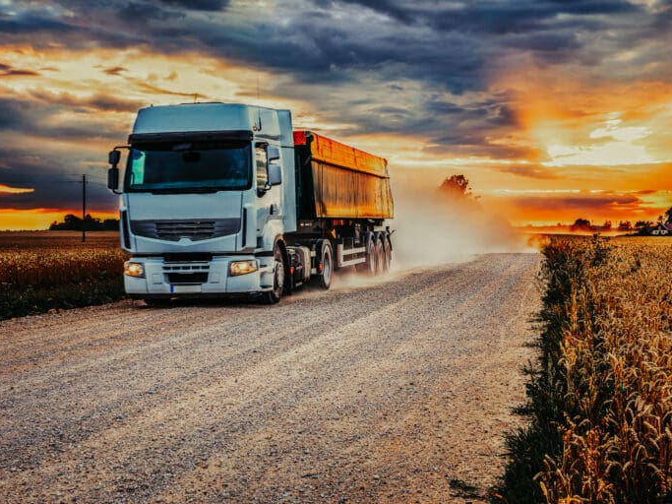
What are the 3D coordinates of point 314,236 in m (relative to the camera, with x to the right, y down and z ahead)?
(-0.55, -0.39, 18.93)

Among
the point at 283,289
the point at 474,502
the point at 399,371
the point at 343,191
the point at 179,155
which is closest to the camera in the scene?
the point at 474,502

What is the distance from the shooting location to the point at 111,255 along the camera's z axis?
27385 millimetres

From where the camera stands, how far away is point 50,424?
6.15m

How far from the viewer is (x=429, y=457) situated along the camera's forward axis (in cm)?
524

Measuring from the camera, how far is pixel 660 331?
297 inches

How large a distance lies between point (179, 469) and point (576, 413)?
2.93 meters

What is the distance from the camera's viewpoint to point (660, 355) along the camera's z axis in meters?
6.37

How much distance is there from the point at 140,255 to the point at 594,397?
37.5 ft

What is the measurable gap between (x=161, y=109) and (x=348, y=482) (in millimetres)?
12097

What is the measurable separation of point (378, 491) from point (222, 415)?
2177mm

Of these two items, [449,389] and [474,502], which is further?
[449,389]

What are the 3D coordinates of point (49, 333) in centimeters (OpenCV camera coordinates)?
(-451, 128, 1167)

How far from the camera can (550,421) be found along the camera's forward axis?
509 cm

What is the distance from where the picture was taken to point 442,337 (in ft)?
35.3

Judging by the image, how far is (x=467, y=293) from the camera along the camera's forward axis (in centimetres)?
1713

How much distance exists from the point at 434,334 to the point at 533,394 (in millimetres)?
4408

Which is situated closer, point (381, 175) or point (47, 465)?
point (47, 465)

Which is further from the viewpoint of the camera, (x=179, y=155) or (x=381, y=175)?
(x=381, y=175)

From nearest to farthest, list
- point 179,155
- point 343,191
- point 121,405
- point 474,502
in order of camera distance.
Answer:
point 474,502
point 121,405
point 179,155
point 343,191

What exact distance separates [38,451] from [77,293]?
1224 cm

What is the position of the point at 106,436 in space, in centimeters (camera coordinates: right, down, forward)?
(-179, 144, 577)

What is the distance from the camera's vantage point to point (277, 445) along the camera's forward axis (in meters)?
5.50
